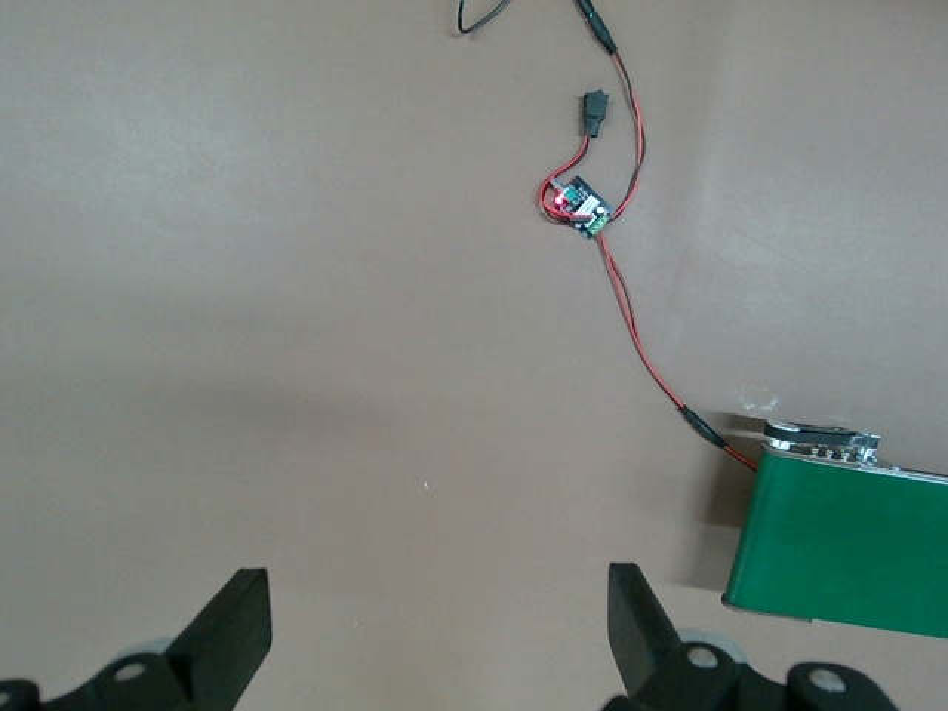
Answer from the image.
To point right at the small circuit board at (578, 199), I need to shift 4.0 inches to the right and 7.0 inches up.
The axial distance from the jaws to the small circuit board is 14.8 inches.
